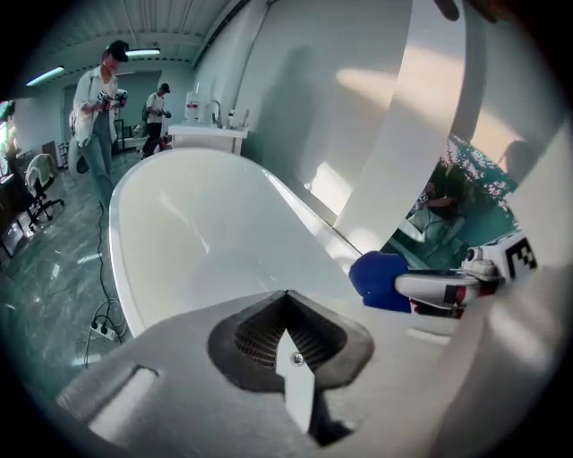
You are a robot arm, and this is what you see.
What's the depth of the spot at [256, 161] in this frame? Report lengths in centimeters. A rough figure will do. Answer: Estimated at 105 cm.
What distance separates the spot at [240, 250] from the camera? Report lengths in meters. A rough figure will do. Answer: That's 0.79 m.
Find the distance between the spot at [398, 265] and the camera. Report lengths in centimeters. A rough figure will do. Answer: 14 cm or so.
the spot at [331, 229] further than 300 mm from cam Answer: Yep
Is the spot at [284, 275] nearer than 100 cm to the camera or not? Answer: Yep
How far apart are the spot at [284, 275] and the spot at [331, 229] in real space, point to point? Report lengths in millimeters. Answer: About 350 mm.
